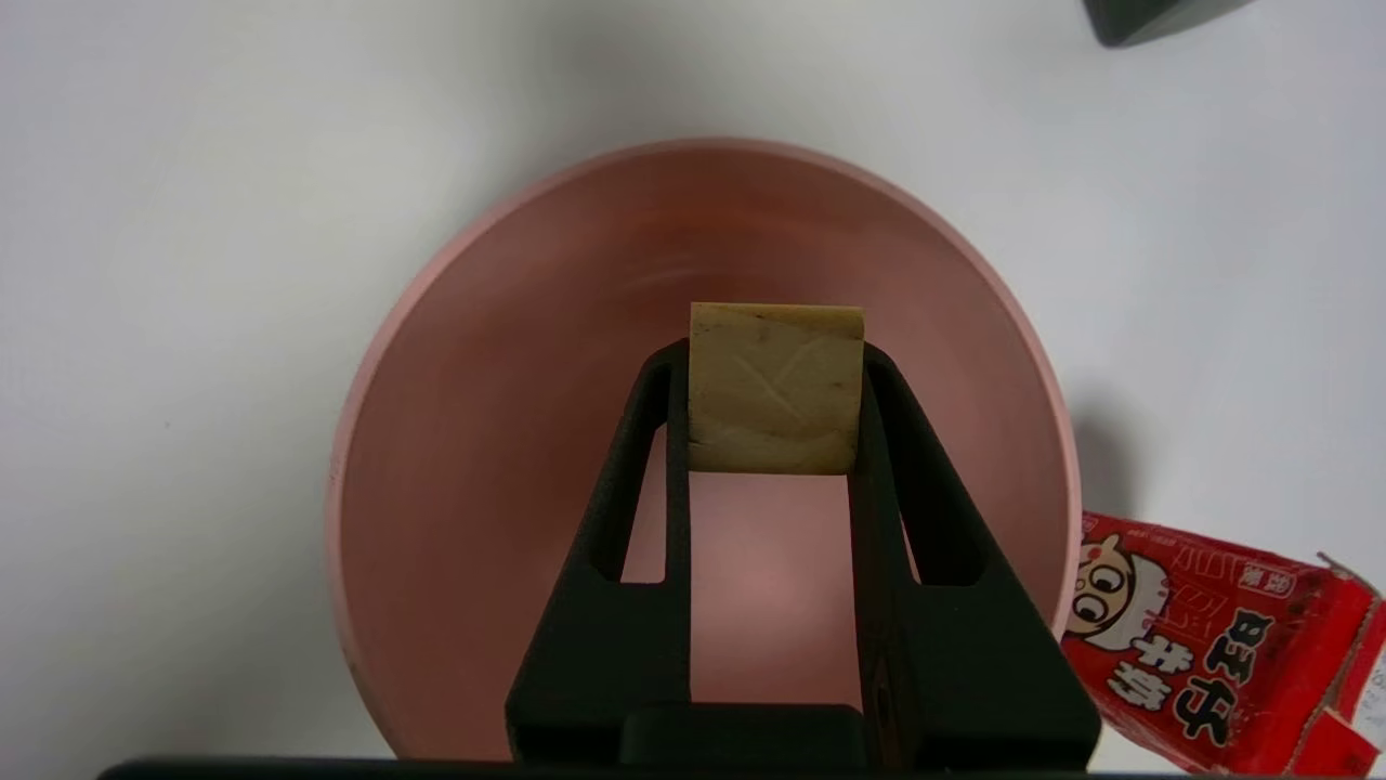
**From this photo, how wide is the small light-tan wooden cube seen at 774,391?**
My estimate is 27 millimeters.

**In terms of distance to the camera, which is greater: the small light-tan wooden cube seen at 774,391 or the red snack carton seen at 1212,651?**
The red snack carton is deeper.

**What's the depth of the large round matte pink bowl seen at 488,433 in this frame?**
Around 180 millimeters.

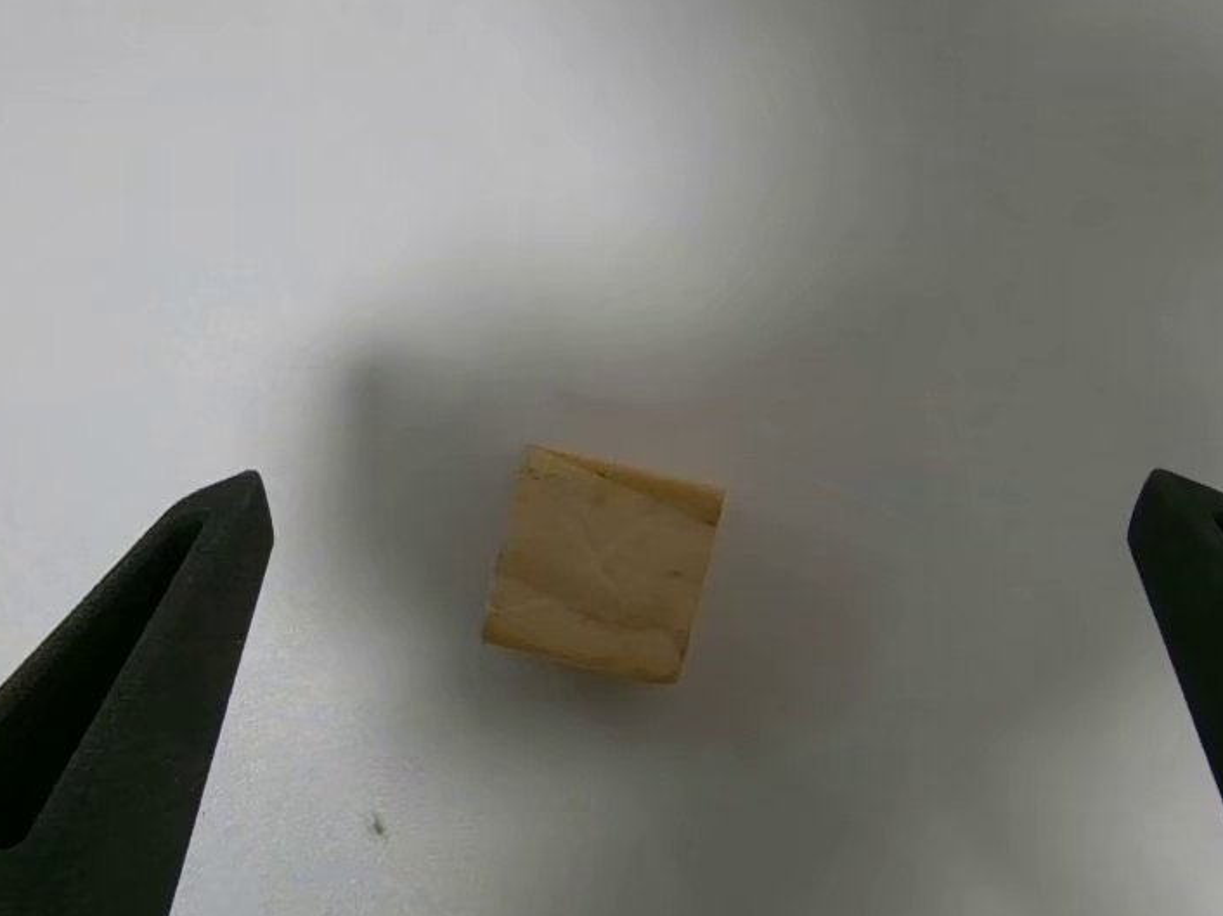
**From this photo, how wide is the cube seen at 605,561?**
My estimate is 25 millimeters.

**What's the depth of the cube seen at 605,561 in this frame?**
Around 138 millimeters.

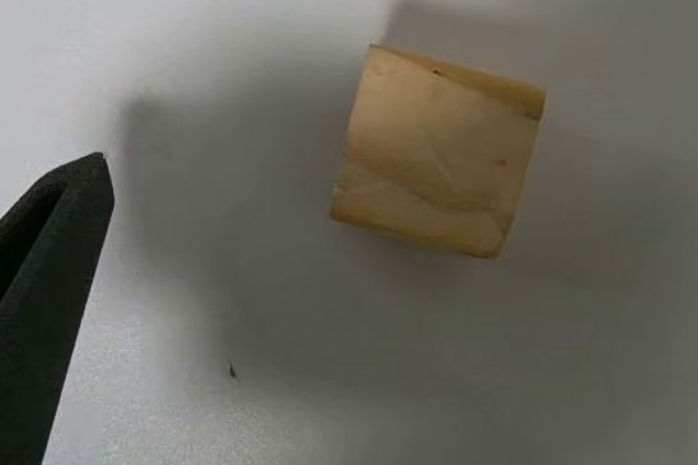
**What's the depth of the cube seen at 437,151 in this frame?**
Around 114 millimeters.

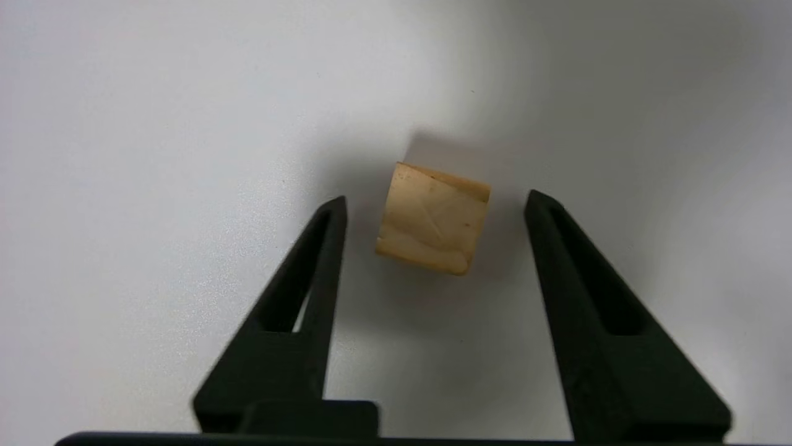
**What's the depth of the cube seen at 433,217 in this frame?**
Around 104 millimeters.

